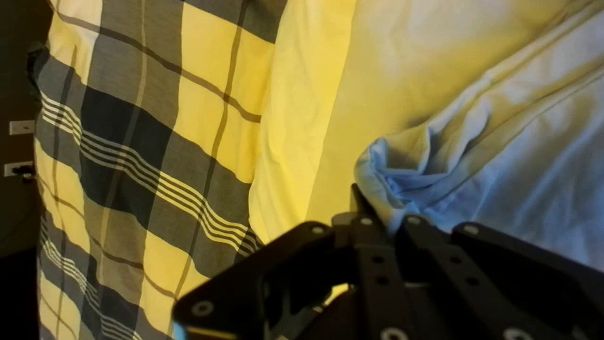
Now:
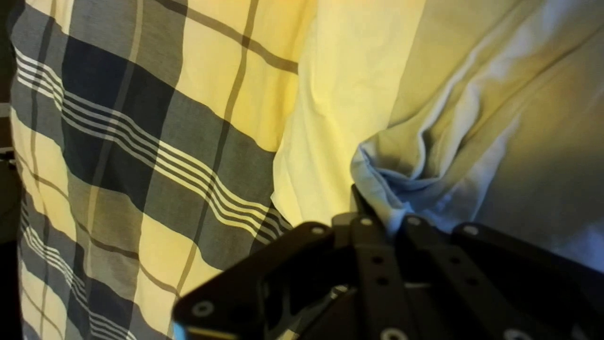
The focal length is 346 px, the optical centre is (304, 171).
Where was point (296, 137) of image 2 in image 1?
[260, 177]
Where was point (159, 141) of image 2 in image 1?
[160, 172]
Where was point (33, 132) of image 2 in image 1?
[54, 161]
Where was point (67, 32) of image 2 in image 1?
[85, 83]
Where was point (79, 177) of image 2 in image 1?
[93, 200]
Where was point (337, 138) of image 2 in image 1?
[287, 180]
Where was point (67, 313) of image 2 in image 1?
[81, 316]
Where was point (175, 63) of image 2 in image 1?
[172, 110]
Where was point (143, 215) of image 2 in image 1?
[147, 232]
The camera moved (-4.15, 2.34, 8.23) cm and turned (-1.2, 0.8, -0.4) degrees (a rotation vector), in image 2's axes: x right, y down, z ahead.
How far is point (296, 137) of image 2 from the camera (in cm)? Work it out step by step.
Match in image 1: (260, 177)
Lens distortion: small
Without the rotation = (260, 177) rotated by (1.2, -0.8, 0.4) degrees = (255, 169)
Disparity in x = 255 - 296 = -41 px
Pixels from centre = 255 - 304 = -49 px
Depth = (focal length · move right - pixels from centre · move ahead) / disparity = (346 · (-4.15) - (-49) · 8.23) / (-41) = (-1435.9 - (-403.27)) / (-41) = -1032.63 / (-41) = 25.2 cm
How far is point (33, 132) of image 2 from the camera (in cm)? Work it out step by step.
Match in image 1: (54, 161)
Lens distortion: small
Without the rotation = (54, 161) rotated by (1.2, -0.8, 0.4) degrees = (46, 152)
Disparity in y = 152 - 132 = 20 px
Pixels from centre = 152 - 171 = -19 px
Depth = (focal length · move down - pixels from centre · move ahead) / disparity = (346 · 2.34 - (-19) · 8.23) / 20 = (809.64 - (-156.37)) / 20 = 966.01 / 20 = 48.3 cm
